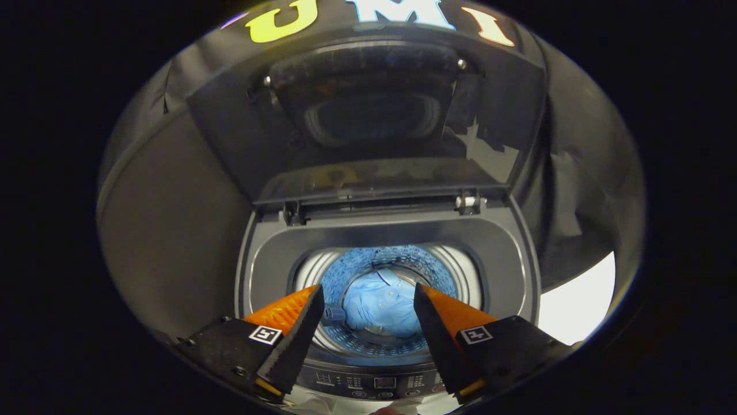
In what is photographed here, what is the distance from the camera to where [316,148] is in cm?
19.0

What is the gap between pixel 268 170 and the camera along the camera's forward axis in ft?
0.684

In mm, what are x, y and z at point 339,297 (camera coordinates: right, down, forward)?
(-50, 138, 251)

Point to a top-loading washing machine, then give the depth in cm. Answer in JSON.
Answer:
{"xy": [270, 259], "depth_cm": 24.1}

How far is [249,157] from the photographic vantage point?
7.25 inches

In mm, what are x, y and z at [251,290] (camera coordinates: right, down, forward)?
(-167, 116, 196)

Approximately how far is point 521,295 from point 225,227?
383 mm

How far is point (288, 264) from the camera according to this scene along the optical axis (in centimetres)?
26.5

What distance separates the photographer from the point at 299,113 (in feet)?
0.471

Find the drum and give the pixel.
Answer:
(455,271)

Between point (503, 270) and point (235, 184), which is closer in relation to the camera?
point (503, 270)

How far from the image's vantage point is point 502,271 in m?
0.191

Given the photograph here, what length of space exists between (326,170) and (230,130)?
0.446 ft

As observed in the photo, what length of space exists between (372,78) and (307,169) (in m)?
0.142

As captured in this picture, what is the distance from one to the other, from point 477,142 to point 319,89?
0.175 metres

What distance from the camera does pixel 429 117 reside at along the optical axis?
6.12 inches

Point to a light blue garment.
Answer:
[383, 305]

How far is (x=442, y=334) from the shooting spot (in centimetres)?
7.5

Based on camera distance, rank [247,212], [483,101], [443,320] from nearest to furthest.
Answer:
[443,320]
[483,101]
[247,212]

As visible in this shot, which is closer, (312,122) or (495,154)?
(312,122)
